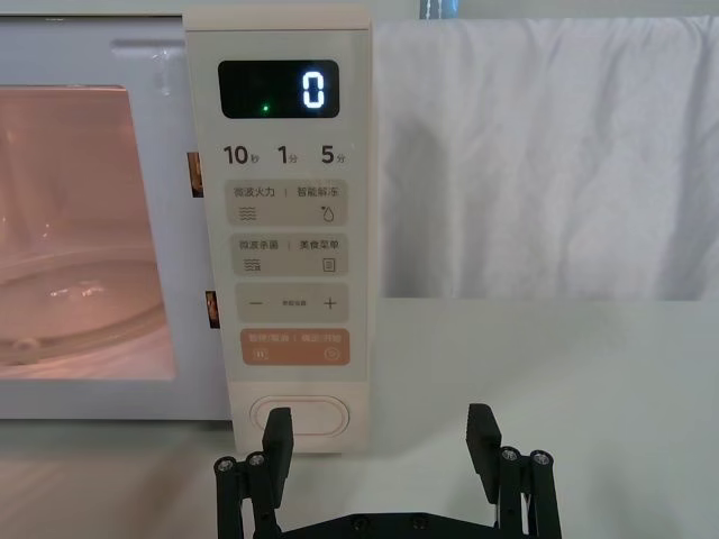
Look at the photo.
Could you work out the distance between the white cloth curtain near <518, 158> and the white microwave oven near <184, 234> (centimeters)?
About 44.9 cm, straight-line.
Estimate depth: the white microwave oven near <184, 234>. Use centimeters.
Roughly 22.0 cm.
